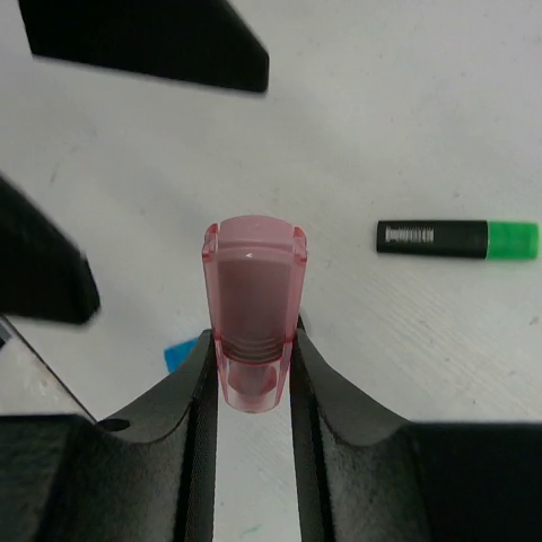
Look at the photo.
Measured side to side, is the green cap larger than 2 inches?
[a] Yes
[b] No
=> [b] No
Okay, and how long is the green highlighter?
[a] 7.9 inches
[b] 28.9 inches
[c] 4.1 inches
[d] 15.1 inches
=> [c] 4.1 inches
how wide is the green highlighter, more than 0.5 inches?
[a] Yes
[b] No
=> [a] Yes
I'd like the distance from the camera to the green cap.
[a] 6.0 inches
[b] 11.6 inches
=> [b] 11.6 inches
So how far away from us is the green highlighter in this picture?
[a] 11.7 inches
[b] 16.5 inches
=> [a] 11.7 inches
